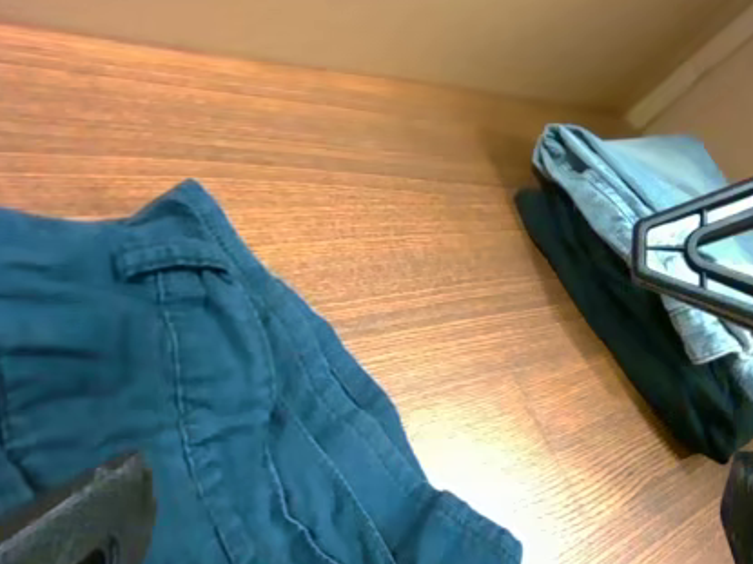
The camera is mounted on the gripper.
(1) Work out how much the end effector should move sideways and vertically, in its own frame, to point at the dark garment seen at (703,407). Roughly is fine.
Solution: right: 7 in; down: 8 in
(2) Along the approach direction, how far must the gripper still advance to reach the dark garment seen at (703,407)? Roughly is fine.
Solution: 10 in
